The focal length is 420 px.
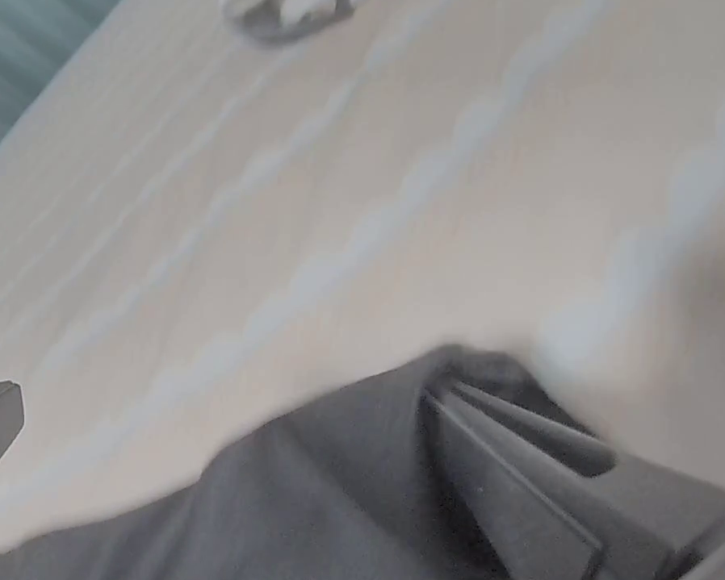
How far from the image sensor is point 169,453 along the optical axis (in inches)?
6.55

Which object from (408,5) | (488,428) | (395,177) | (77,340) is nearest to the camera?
(488,428)

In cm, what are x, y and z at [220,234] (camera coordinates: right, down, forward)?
(-7.2, -2.7, 20.7)

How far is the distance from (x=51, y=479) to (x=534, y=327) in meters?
0.243

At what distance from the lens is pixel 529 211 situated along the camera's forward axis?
14.0cm

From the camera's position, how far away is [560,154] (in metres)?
0.140

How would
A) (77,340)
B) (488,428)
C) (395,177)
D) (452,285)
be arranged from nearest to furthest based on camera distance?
(488,428)
(452,285)
(395,177)
(77,340)

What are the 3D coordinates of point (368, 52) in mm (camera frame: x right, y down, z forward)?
(10, -123, 204)

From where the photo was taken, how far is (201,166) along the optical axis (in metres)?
0.240

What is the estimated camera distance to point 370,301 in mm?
155

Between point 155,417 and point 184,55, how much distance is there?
340 mm

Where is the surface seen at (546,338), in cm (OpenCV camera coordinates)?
(5.3, 1.5, 12.6)

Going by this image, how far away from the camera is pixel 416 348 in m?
0.142

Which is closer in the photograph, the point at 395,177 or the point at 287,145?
the point at 395,177

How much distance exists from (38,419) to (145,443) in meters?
0.115

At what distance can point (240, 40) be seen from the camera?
28.5cm

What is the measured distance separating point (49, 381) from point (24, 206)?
0.361 metres

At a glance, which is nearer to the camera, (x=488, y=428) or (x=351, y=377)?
(x=488, y=428)

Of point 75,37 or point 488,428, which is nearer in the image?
point 488,428

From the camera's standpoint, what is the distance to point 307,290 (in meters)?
0.169

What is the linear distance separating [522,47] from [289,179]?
0.120 metres

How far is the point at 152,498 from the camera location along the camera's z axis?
160mm

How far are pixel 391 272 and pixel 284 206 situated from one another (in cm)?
6.6
